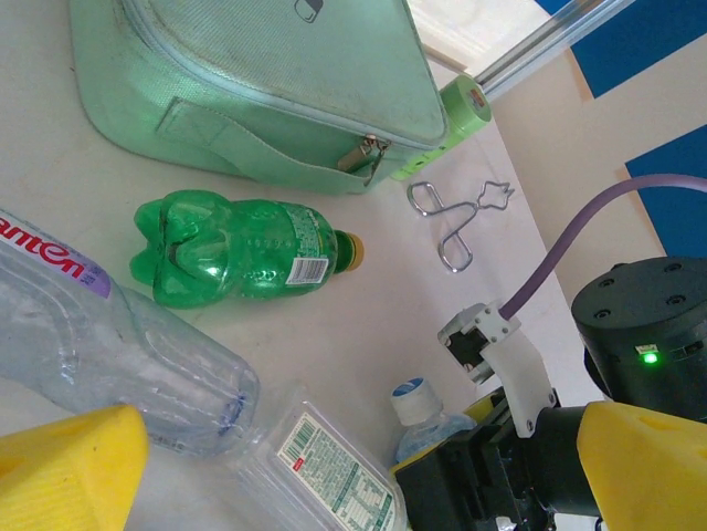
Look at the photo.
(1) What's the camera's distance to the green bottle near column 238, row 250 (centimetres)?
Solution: 22.4 centimetres
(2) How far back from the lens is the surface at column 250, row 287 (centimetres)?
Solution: 23.6 centimetres
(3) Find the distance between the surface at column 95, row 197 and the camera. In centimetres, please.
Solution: 24.3 centimetres
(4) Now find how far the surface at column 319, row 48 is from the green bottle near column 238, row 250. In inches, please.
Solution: 6.1 inches
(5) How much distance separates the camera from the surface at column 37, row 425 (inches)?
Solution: 7.5 inches
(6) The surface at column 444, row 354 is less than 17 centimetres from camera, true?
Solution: no
